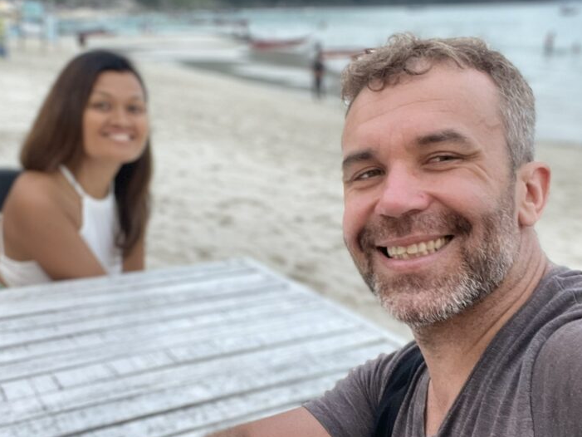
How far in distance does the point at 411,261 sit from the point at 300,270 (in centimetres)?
399

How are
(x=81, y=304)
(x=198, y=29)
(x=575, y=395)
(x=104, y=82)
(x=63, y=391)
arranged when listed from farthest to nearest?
(x=198, y=29)
(x=104, y=82)
(x=81, y=304)
(x=63, y=391)
(x=575, y=395)

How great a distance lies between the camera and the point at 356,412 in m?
1.28

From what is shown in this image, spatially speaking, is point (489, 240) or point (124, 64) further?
point (124, 64)

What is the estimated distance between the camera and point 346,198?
3.97ft

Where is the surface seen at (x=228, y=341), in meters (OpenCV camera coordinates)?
(-0.18, 0.36, 1.93)

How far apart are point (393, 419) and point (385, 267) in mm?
276

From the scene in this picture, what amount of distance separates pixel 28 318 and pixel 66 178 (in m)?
0.66

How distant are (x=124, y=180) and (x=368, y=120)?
1820 millimetres

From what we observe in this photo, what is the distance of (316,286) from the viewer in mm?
4788

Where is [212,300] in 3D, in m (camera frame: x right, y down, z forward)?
(-0.26, 0.27, 2.24)

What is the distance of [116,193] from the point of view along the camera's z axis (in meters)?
2.77

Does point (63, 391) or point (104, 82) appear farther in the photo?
point (104, 82)

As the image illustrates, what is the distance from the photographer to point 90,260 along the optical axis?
2.41 metres

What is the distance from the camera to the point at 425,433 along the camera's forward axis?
108 cm

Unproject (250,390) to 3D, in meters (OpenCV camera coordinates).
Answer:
(-0.10, 0.43, 1.67)

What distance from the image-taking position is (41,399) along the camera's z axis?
1549mm

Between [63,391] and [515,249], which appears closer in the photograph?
[515,249]

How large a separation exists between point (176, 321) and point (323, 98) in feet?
55.4

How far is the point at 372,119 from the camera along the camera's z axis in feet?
3.79

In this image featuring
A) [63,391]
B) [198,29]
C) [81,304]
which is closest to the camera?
[63,391]

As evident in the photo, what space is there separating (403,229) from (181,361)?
35.9 inches

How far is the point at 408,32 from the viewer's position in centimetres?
126
